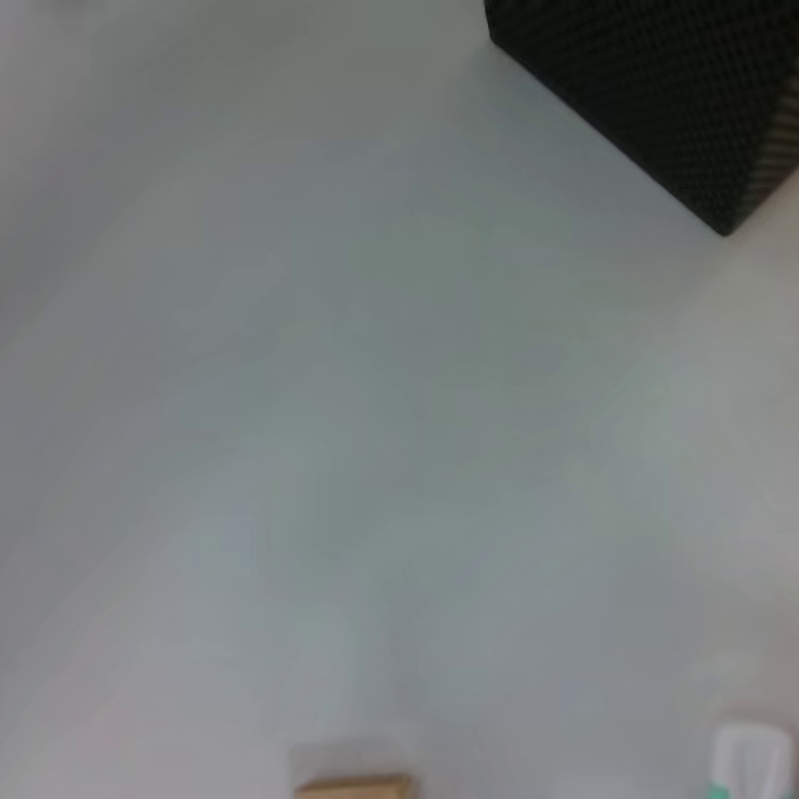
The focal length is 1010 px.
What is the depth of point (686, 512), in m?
0.21
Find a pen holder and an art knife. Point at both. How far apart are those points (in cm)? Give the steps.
Pen holder: at (706, 86), depth ≈ 16.8 cm
Art knife: at (751, 768), depth ≈ 19.6 cm
Difference across the image ≈ 12.3 cm
Depth difference = 19.6 − 16.8 = 2.8 cm
Straight-line distance = √(difference across the image² + depth difference²) = √(12.3² + 2.8²) = 12.6 cm
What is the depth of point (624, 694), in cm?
20.2
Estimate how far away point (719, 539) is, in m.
0.20
